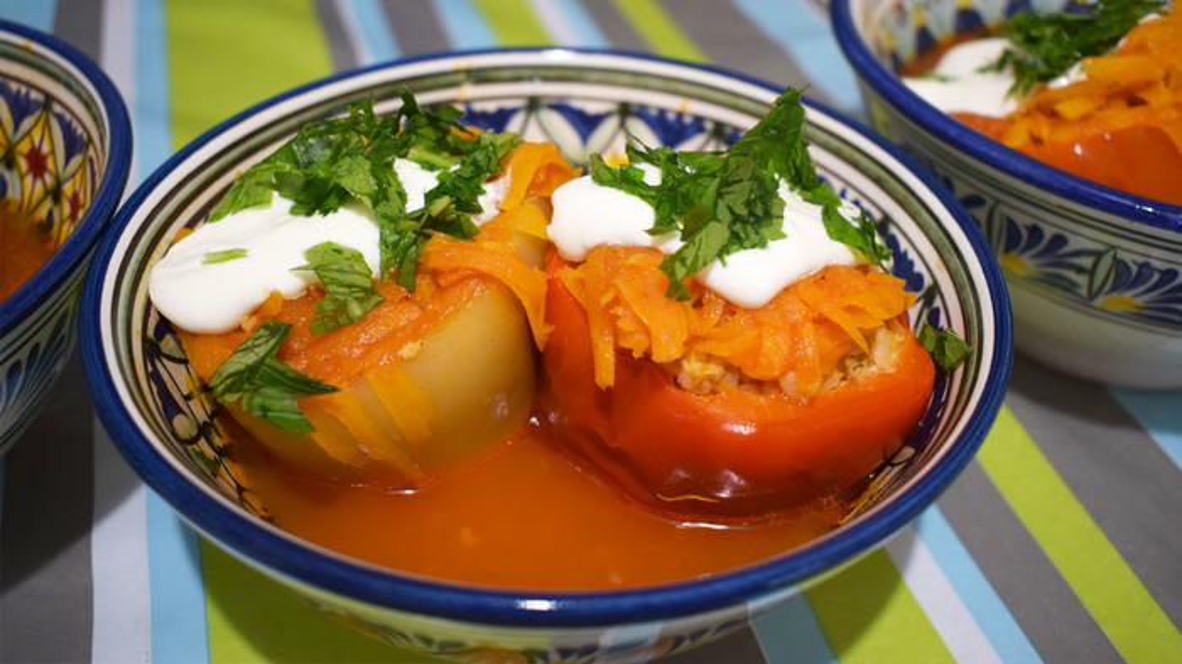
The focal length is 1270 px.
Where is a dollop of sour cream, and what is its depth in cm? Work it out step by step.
Position in the image: (274, 254)
Edges: (152, 298), (507, 176)
Size in the image = √((507 - 152)² + (298 - 176)²) = 375 px
Physical size ≈ 8.2 cm
Distance = focal length · physical size / size in the image = 1270 · 8.2 / 375 = 27.8 cm
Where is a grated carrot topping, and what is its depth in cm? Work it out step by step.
Position in the image: (728, 326)
Edges: (583, 306), (897, 316)
Size in the image = √((897 - 583)² + (316 - 306)²) = 314 px
Physical size ≈ 6.7 cm
Distance = focal length · physical size / size in the image = 1270 · 6.7 / 314 = 27.1 cm
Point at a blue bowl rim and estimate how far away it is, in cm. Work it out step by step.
Position in the image: (527, 602)
Edges: (115, 440), (973, 453)
Size in the image = √((973 - 115)² + (453 - 440)²) = 858 px
Physical size ≈ 15.0 cm
Distance = focal length · physical size / size in the image = 1270 · 15.0 / 858 = 22.2 cm
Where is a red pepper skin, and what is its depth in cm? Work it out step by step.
Position in the image: (721, 429)
Edges: (539, 402), (897, 450)
Size in the image = √((897 - 539)² + (450 - 402)²) = 361 px
Physical size ≈ 7.9 cm
Distance = focal length · physical size / size in the image = 1270 · 7.9 / 361 = 27.8 cm
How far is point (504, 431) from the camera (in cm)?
30.6
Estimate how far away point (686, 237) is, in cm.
27.3
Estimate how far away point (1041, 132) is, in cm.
34.7
